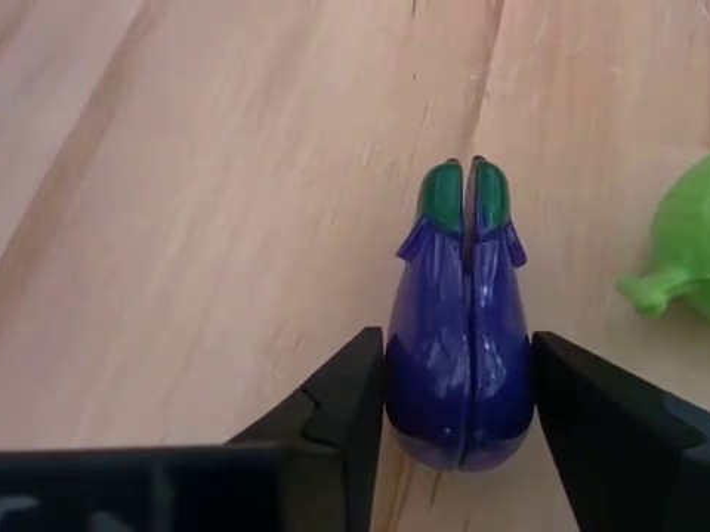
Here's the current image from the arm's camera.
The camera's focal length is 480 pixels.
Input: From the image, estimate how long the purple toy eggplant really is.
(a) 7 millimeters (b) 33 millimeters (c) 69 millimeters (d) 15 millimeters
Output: c
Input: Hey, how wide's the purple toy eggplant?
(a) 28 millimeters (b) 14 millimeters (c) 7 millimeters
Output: a
